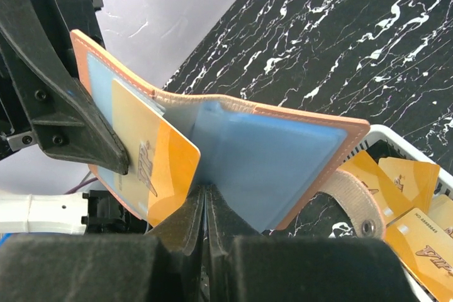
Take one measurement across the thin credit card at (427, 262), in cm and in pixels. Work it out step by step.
Physical size ≈ 5.5 cm
Edge pixels: (414, 276), (451, 238)
Apparent size = sqrt((451 - 414)^2 + (276 - 238)^2) = 53 px
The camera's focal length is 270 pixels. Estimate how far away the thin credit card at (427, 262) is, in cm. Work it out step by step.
Depth = focal length * physical size / apparent size = 270 * 5.5 / 53 = 28.0 cm
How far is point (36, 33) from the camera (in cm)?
14.3
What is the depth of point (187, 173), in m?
0.115
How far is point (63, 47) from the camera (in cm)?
15.6
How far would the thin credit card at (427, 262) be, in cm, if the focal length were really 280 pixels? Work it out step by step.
Depth = focal length * physical size / apparent size = 280 * 5.5 / 53 = 29.1 cm
